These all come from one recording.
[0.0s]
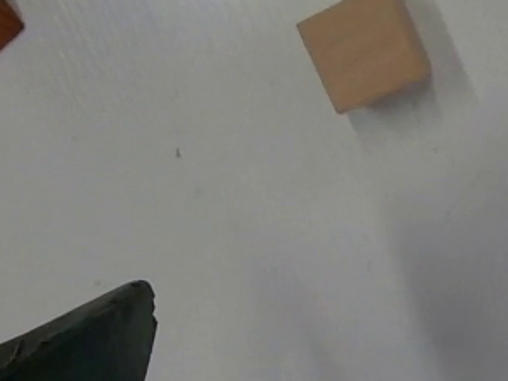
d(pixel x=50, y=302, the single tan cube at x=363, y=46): 6.9 in.
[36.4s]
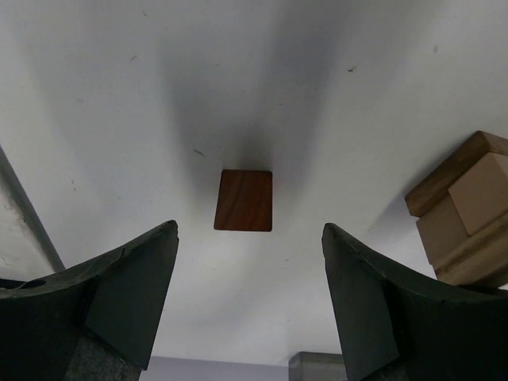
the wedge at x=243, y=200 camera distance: 6.6 in.
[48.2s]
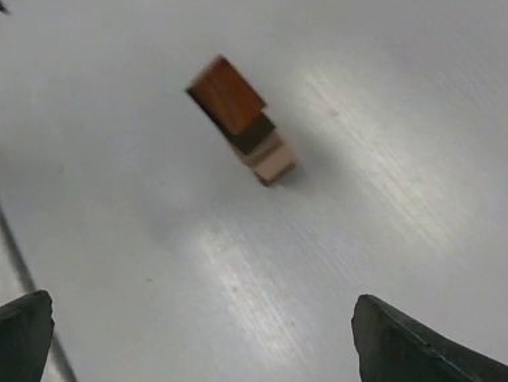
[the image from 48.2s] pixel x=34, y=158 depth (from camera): 21.6 in.
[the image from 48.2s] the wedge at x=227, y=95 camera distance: 13.6 in.
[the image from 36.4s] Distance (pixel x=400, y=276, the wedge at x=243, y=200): 3.9 in.
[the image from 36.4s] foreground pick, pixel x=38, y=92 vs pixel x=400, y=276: Pixel x=400, y=276.
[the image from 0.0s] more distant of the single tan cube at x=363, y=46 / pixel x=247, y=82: Pixel x=247, y=82.
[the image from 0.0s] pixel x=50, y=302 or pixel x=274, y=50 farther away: Pixel x=50, y=302.
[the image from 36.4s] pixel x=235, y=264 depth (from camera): 10.9 in.
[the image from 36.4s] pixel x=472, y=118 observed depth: 5.9 in.
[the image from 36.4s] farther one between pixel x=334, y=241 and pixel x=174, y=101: Pixel x=174, y=101.
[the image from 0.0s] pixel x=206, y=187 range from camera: 10.1 in.
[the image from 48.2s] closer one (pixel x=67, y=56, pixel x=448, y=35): Pixel x=448, y=35.
